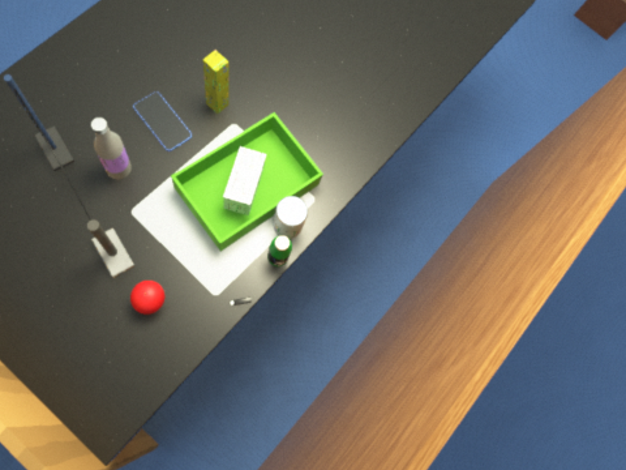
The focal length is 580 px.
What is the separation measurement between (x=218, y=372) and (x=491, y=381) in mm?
1081

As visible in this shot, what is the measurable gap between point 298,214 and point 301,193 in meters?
0.119

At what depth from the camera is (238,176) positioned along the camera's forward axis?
1360mm

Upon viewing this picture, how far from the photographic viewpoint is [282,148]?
148.7cm

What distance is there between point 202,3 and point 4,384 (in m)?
1.072

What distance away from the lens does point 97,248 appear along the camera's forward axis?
4.395ft

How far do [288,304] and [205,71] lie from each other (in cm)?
120.0

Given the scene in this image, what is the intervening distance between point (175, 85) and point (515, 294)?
101.4 cm

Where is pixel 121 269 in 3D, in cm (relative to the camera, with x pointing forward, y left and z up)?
(133.3, 43.8, -7.8)

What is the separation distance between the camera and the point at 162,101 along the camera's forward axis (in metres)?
1.473

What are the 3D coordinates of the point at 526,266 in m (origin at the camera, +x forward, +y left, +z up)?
(0.989, -0.361, -0.054)

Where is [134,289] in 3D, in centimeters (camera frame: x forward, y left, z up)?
(128.3, 39.2, -11.8)

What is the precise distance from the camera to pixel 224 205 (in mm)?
1398

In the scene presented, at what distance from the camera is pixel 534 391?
2.372 m

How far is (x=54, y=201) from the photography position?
4.496 feet

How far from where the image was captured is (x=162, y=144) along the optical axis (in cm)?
144.1

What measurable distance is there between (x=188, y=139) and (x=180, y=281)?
0.362 metres

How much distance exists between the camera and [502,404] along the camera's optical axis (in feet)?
7.677
